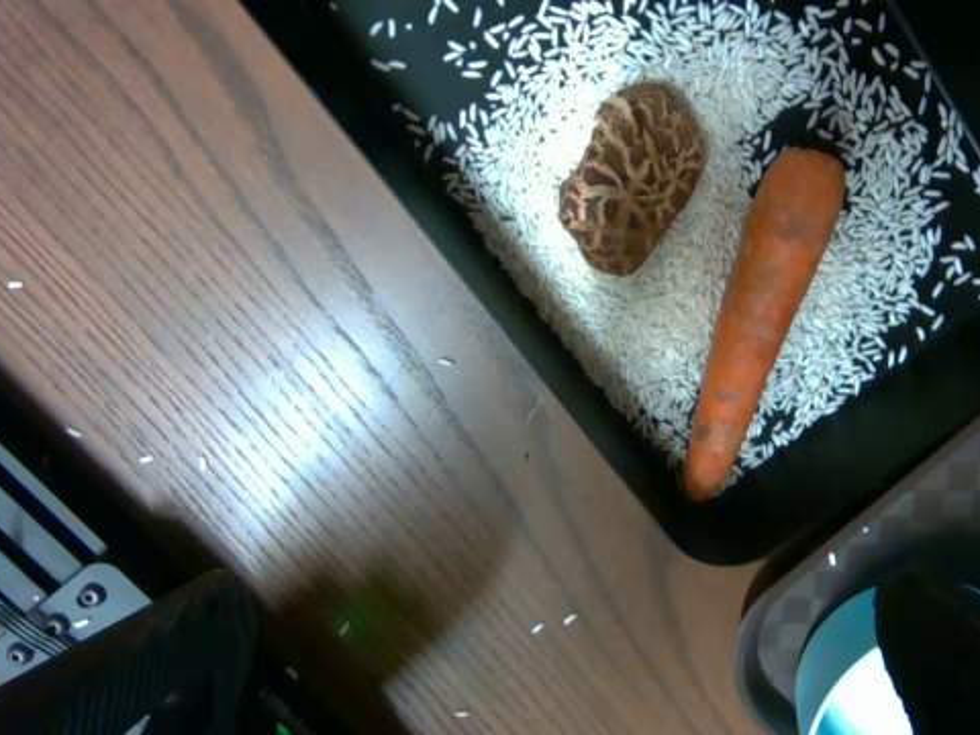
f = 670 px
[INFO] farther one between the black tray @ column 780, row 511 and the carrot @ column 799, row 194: the black tray
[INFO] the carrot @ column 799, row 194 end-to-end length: 14 centimetres
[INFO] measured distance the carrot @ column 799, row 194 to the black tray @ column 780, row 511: 12 centimetres
